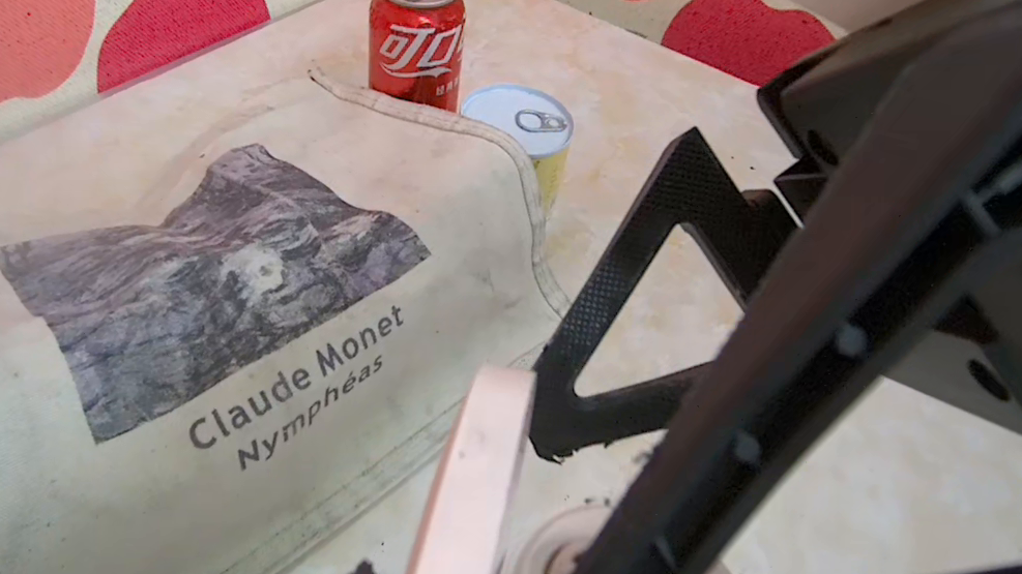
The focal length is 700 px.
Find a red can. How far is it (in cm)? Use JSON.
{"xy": [416, 3], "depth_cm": 44.3}
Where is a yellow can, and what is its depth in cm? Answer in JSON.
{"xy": [527, 115], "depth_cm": 46.1}
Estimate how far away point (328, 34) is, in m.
0.643
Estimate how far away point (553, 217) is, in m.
0.483
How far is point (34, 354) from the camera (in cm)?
26.2
